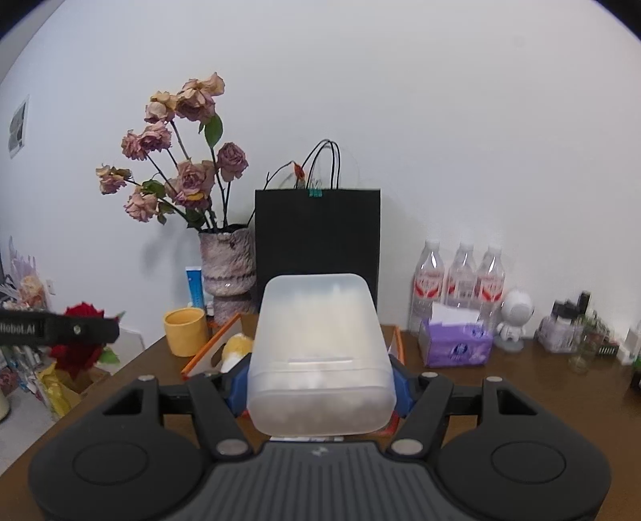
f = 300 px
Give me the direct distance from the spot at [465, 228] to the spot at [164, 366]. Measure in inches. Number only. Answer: 28
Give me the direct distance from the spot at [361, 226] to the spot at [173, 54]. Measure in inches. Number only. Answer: 31
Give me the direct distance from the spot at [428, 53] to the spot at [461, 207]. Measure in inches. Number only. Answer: 15
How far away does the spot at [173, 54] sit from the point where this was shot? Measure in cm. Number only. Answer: 59
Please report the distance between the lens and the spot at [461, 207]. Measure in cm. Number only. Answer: 59
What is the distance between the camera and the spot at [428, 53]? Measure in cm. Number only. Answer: 48
